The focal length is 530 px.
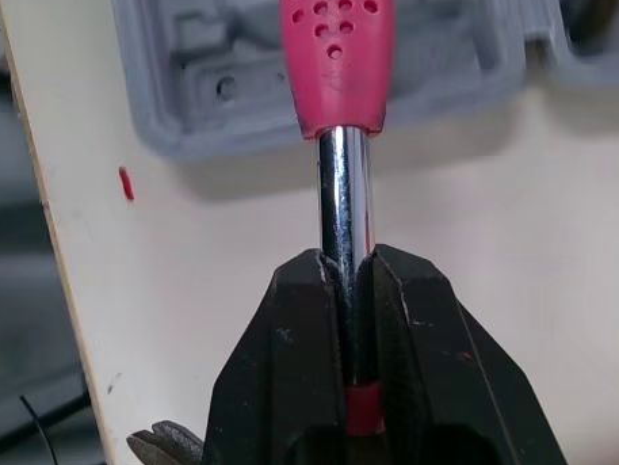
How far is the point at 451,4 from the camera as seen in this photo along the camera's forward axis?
0.526 ft

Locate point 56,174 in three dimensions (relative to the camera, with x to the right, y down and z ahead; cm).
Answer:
(-8.9, -2.0, 18.5)

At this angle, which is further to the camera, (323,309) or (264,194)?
(264,194)

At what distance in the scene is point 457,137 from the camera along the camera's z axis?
172 millimetres

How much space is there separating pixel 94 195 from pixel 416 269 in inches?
5.40

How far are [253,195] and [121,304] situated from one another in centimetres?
6.0

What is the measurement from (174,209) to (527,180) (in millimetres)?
117

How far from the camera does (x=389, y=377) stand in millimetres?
76

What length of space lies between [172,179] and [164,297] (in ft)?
0.13

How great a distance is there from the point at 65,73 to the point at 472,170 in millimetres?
143

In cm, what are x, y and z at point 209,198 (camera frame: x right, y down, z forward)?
(-3.4, -1.1, 17.9)

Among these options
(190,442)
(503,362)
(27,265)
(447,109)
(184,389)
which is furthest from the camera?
(27,265)

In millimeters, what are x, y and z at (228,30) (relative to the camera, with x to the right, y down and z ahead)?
(-26, -64, 168)

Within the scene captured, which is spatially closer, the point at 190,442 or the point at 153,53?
the point at 190,442

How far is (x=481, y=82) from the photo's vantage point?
15.6 cm

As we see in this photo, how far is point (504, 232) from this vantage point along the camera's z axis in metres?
0.17

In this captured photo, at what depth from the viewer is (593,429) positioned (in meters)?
0.17

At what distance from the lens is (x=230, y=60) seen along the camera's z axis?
16.9 cm

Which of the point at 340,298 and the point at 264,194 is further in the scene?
the point at 264,194

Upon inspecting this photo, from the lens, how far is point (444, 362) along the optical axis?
2.51 inches

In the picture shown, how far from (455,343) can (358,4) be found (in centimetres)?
6.5

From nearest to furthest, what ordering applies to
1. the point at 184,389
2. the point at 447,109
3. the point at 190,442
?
1. the point at 190,442
2. the point at 447,109
3. the point at 184,389

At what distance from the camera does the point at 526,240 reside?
0.564 feet
